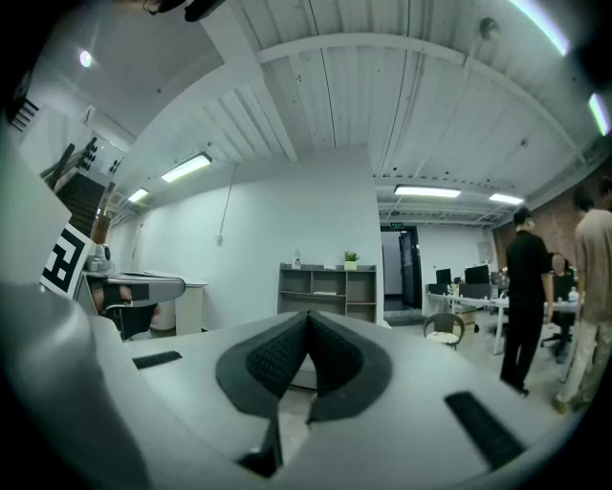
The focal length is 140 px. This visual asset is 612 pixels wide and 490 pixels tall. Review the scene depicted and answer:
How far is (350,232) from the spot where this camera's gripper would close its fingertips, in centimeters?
136.8

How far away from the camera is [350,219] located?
142.8 centimetres

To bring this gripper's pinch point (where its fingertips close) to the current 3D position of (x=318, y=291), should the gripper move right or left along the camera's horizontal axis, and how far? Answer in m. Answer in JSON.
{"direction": "right", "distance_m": 0.106}

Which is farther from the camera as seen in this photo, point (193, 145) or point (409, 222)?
point (409, 222)

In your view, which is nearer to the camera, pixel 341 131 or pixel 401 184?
pixel 341 131

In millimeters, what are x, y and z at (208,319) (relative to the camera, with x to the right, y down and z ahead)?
(-1281, 994, 1502)

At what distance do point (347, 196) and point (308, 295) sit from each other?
110.4 centimetres

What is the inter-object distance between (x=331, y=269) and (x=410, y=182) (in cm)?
220.3

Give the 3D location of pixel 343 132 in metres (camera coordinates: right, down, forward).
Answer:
(0.438, -1.359, 1.505)

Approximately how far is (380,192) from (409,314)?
3.129 m

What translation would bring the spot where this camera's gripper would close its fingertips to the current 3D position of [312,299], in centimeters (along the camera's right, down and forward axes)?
(4.3, 49.1, 120.5)

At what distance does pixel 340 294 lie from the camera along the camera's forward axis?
127.3cm

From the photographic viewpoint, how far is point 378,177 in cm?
223.2

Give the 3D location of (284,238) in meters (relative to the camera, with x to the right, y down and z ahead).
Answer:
(-0.258, -0.035, 1.532)

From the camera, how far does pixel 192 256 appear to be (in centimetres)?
179.6

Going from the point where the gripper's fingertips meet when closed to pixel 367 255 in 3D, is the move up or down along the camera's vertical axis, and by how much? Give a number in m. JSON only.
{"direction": "down", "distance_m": 0.071}

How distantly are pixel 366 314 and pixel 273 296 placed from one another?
91.8cm

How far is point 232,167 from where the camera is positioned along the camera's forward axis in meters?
2.056

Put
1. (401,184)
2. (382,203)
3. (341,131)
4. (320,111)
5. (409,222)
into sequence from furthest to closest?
(409,222) > (382,203) > (401,184) > (341,131) > (320,111)

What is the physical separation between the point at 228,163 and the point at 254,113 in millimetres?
1074

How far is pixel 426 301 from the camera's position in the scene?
3.001 metres

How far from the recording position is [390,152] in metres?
1.684

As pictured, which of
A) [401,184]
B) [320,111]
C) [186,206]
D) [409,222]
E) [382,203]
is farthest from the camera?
[409,222]

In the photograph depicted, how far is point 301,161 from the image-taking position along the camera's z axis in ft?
5.778

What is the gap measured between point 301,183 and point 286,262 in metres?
0.958

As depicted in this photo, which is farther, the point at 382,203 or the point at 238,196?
the point at 382,203

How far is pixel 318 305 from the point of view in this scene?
1284 millimetres
